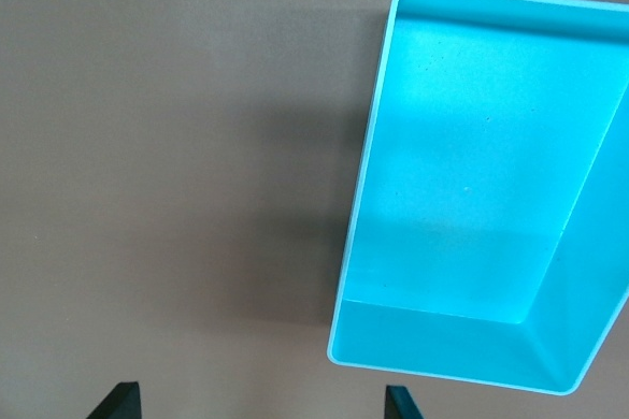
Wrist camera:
Operator: From this vantage point, how far off is the box at (453,340) in m? Roughly is fine. Just the number.
Robot: 0.45
Operator: The box at (453,340): left or right of the hand?
Robot: right
